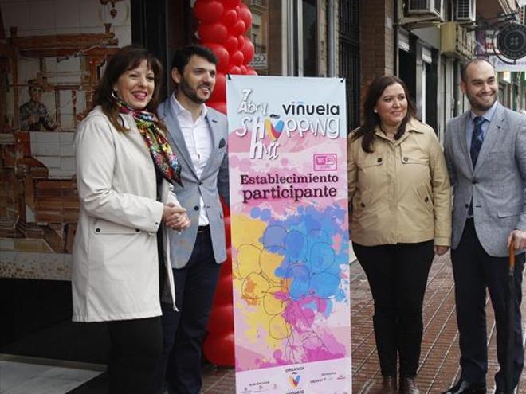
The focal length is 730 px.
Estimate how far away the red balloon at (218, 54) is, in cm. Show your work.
Opposite edges: (209, 43), (226, 72)
Real size: about 21.0 cm
Size in pixels = sqrt((226 - 209)^2 + (72 - 43)^2) = 34 px
Depth = focal length * real size / size in pixels = 730 * 21.0 / 34 = 450.9 cm
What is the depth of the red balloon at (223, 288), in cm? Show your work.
Opposite edges: (223, 270), (218, 306)
Real size: about 23.9 cm
Size in pixels = sqrt((223 - 218)^2 + (306 - 270)^2) = 36 px
Depth = focal length * real size / size in pixels = 730 * 23.9 / 36 = 484.6 cm
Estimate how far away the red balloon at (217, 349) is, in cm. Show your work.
Opposite edges: (223, 333), (223, 366)
Real size: about 22.3 cm
Size in pixels = 366 - 333 = 33 px
Depth = focal length * real size / size in pixels = 730 * 22.3 / 33 = 493.3 cm
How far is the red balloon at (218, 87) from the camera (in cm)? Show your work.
Opposite edges: (223, 74), (216, 101)
Real size: about 17.5 cm
Size in pixels = sqrt((223 - 216)^2 + (101 - 74)^2) = 28 px
Depth = focal length * real size / size in pixels = 730 * 17.5 / 28 = 456.2 cm
